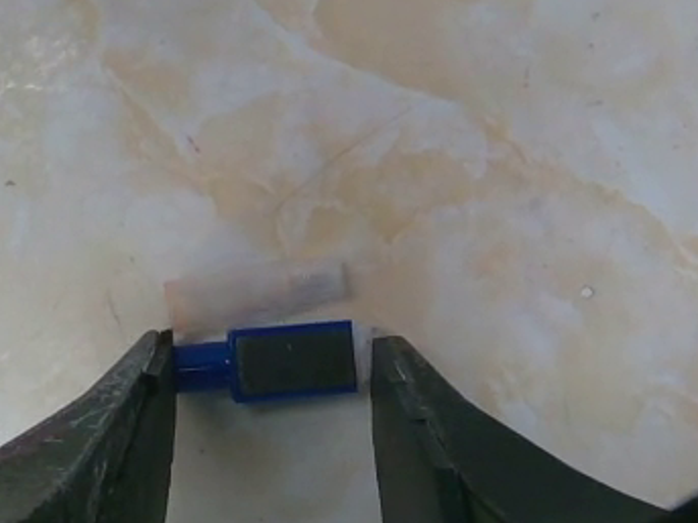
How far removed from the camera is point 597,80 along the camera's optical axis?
0.165m

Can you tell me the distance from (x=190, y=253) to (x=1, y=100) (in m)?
0.047

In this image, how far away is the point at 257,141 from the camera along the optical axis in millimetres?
155

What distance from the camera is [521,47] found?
16.3 centimetres

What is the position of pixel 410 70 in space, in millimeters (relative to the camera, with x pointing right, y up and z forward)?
(12, 38, 160)

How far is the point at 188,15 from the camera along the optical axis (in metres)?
0.155

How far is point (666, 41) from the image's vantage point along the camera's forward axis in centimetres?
16.7

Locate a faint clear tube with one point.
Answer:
[257,292]

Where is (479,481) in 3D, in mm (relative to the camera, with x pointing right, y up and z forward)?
(13, -23, 84)

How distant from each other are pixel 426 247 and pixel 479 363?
0.025m

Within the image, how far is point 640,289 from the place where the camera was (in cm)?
16.3

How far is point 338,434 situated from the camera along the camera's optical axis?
15.5cm

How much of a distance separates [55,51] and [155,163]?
3.0 cm

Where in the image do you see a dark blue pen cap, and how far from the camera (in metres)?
[281, 361], 0.146 metres

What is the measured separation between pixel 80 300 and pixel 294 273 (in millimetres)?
41

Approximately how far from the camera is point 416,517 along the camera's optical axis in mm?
96
